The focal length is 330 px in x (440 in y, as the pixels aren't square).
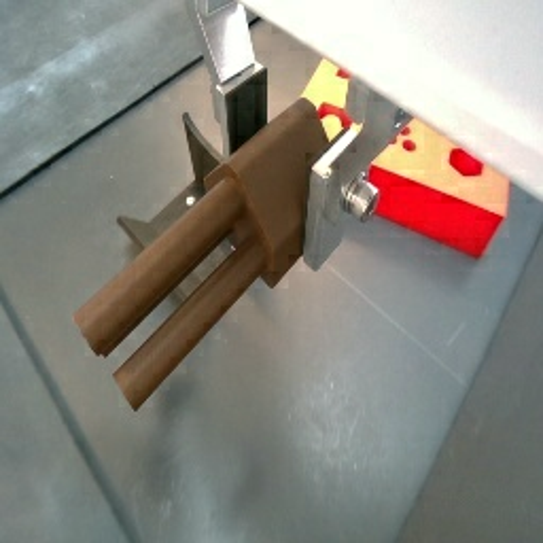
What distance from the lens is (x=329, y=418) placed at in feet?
0.91

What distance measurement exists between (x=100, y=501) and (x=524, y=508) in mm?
281

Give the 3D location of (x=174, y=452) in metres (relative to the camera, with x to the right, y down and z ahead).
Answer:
(-0.074, 0.111, 0.269)

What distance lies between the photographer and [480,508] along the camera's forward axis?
0.691 ft

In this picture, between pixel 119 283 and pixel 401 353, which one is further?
pixel 401 353

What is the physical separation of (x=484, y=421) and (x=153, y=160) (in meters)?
0.41

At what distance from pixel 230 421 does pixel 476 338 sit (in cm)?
23.2

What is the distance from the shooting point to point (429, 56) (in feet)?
0.20

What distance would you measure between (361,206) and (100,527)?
24.5 cm

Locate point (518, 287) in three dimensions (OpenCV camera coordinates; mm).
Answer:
(246, 12, 318)

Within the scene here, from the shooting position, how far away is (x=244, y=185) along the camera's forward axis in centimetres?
11.2

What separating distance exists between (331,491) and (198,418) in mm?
116

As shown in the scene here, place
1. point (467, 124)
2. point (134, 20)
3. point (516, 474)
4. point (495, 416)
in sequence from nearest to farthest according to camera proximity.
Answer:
point (467, 124) → point (516, 474) → point (495, 416) → point (134, 20)

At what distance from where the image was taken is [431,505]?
0.23 metres

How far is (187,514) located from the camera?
0.817ft

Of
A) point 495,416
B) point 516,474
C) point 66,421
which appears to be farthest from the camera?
point 66,421

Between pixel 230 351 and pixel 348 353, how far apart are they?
109 mm

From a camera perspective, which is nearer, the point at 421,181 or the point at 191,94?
the point at 421,181

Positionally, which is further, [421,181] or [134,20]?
[134,20]

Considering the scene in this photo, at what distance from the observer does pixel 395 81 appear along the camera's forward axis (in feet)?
0.23

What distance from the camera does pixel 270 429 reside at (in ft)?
0.90

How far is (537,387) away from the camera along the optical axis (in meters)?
0.24

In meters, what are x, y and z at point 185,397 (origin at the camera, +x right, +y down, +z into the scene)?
(-0.070, 0.083, 0.289)
